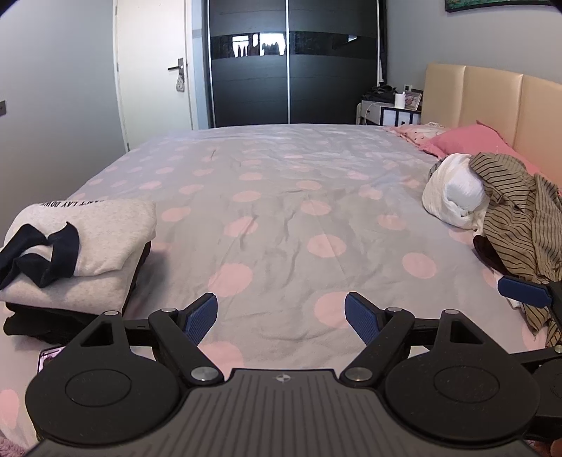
Would you say the spot at pixel (136,154) lies more than 2.4m from where the camera is? -> nope
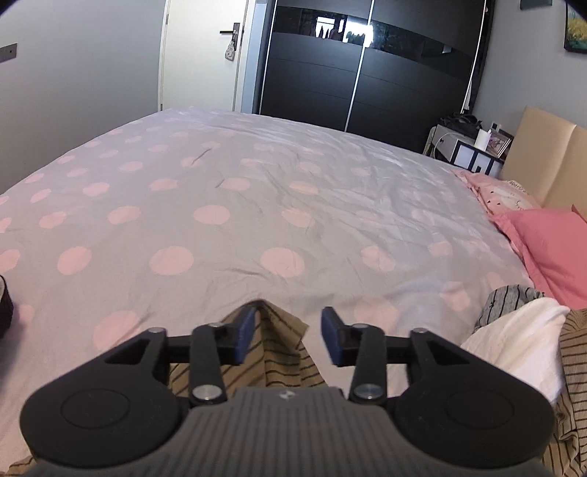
Would you say the spot at pixel (226,146) lies more than 0.44m from where the camera is? -> yep
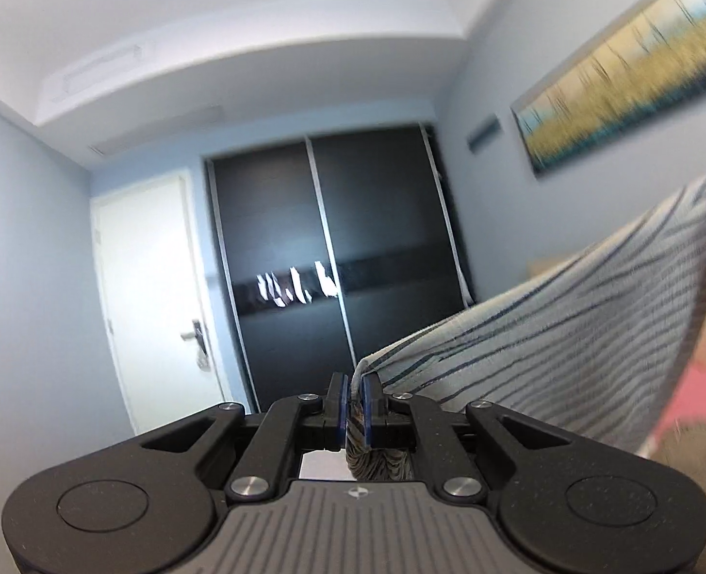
Would you say the spot at pixel (260,351) lies more than 1.4m from where the camera is? -> yep
